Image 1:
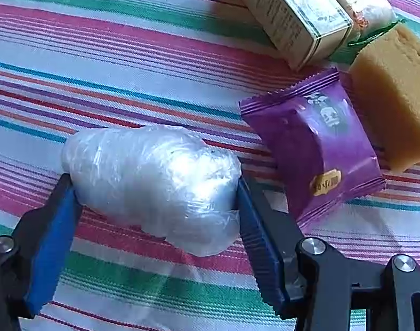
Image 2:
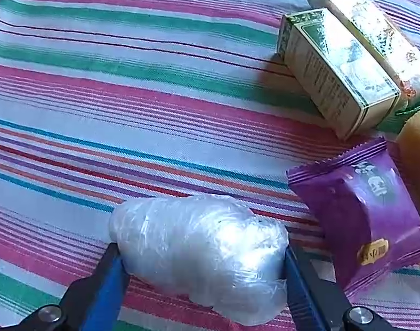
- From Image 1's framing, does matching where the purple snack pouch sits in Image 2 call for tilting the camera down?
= no
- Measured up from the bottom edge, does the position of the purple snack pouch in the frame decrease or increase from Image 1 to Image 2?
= decrease
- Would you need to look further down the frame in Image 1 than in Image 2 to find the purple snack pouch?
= no
